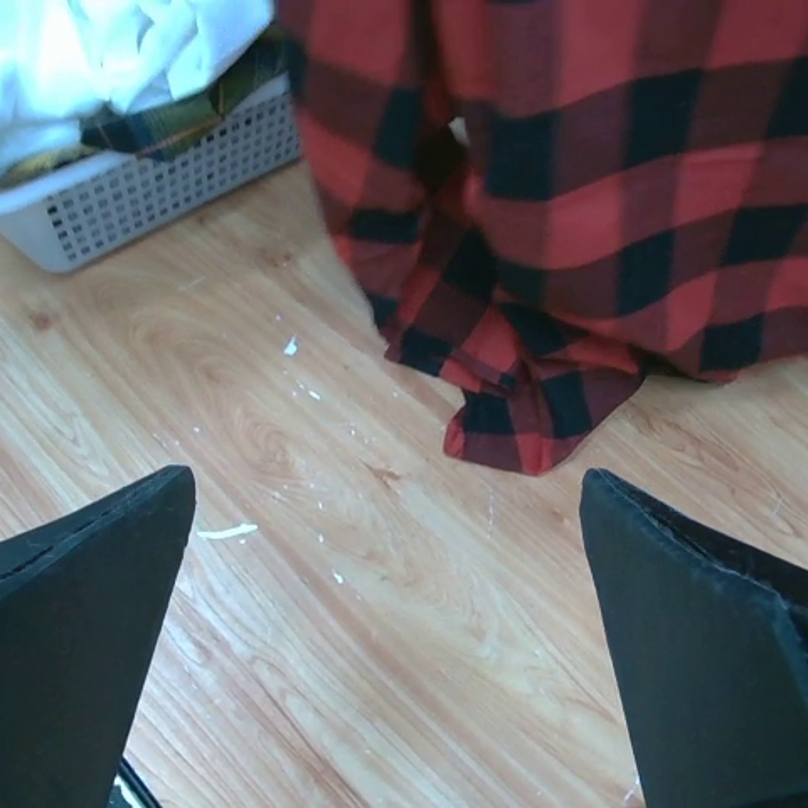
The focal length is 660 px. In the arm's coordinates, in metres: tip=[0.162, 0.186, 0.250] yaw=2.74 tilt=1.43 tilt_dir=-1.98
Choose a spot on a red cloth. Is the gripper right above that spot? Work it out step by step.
Red cloth: pixel (520, 281)
Where the gripper would land: (360, 673)
Offset right in the image ≈ 0.077 m
Offset up in the image ≈ 0.182 m
Image right, in the arm's axes = (cos(yaw), sin(yaw)) = (cos(2.74), sin(2.74)) = (-0.920, 0.391)
Image up, in the arm's axes = (-sin(yaw), cos(yaw)) = (-0.391, -0.920)
Move = offset right * image right + offset up * image up = 0.077 * (-0.920, 0.391) + 0.182 * (-0.391, -0.920) = (-0.142, -0.137) m
Target = tip + move = (0.162, 0.186) + (-0.142, -0.137) = (0.020, 0.049) m
Distance to move = sqrt((-0.142)^2 + (-0.137)^2) = 0.197 m
Lined up (within 0.02 m)? 0.197 >= 0.02, so no
